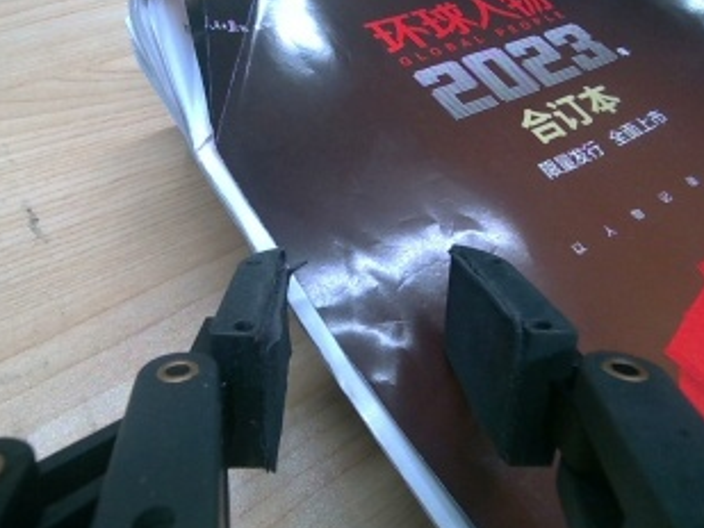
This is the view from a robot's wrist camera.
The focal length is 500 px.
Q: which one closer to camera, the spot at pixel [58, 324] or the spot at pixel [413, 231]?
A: spot at pixel [413, 231]
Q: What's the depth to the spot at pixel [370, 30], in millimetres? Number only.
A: 162
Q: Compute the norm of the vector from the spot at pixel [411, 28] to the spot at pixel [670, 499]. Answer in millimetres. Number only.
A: 156
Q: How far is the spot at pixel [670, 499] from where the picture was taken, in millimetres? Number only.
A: 48
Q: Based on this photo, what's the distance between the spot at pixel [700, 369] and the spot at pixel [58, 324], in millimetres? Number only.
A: 156
